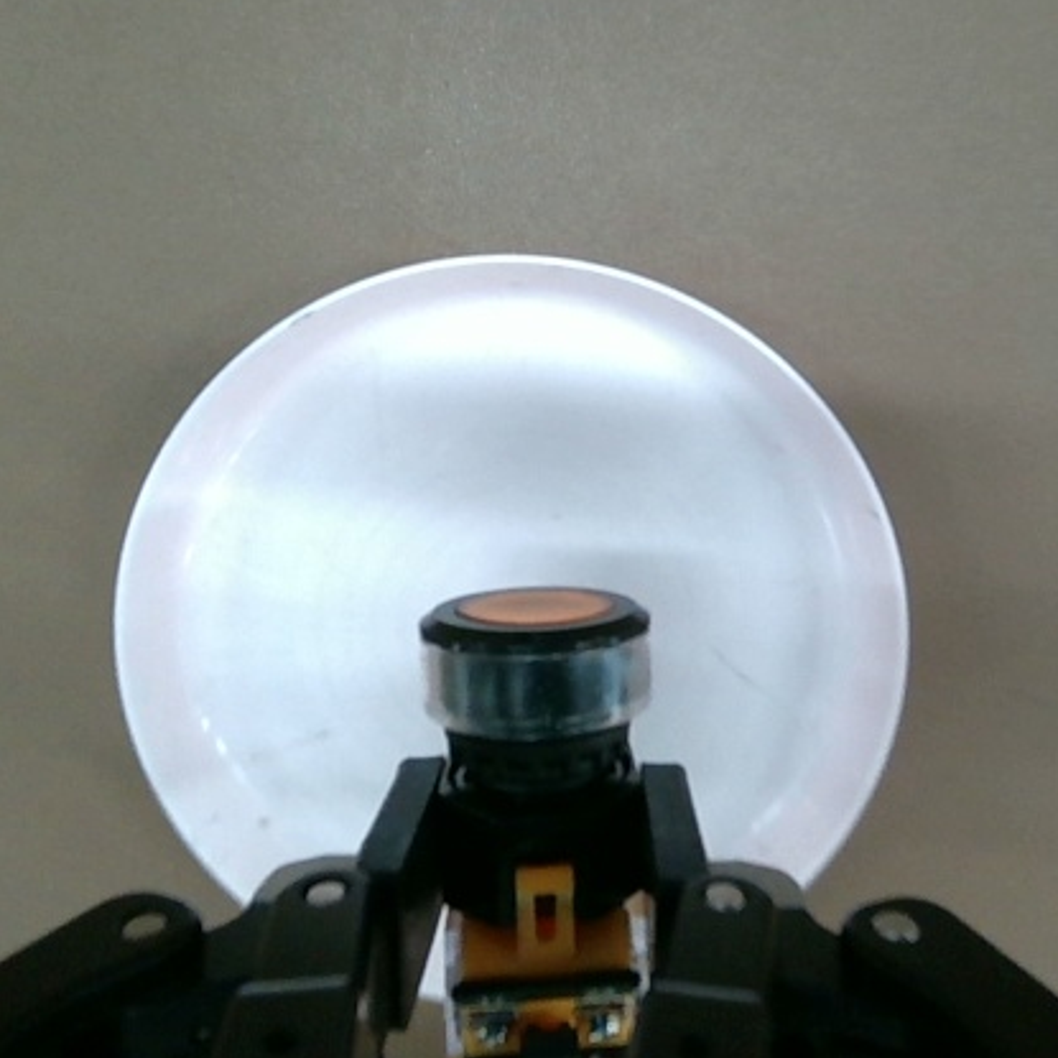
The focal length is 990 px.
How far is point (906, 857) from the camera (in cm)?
26.3
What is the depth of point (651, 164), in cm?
22.9
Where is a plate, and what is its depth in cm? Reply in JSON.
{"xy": [465, 424], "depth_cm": 23.2}
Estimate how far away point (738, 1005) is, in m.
0.093
